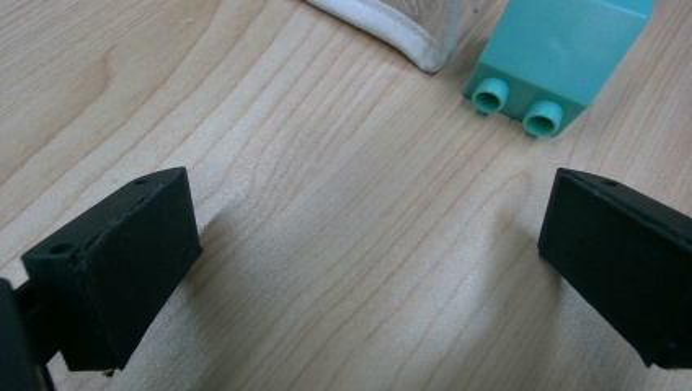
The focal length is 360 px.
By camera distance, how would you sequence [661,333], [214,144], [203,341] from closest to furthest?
[661,333] → [203,341] → [214,144]

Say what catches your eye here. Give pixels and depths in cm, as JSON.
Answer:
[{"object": "mint-green block", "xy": [554, 62], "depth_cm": 9.3}]

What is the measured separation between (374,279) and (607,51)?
0.272ft

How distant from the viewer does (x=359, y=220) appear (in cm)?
9.8

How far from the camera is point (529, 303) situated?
0.296 ft

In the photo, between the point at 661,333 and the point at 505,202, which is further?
the point at 505,202

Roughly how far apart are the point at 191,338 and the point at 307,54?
92 millimetres

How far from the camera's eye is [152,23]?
0.404ft

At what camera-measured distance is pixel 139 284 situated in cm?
6.5

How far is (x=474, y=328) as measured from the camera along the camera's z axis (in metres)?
0.09

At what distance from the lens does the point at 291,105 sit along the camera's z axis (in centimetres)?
11.2

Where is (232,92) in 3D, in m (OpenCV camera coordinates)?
(-0.036, -0.033, 0.113)

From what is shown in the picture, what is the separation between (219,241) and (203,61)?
0.207ft

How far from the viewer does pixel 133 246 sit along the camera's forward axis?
0.208 ft

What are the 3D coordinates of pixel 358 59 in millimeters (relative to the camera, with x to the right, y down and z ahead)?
(4, -46, 119)

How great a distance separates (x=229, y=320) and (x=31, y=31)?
122 mm

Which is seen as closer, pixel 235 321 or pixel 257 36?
pixel 235 321

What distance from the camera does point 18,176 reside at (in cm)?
10.0
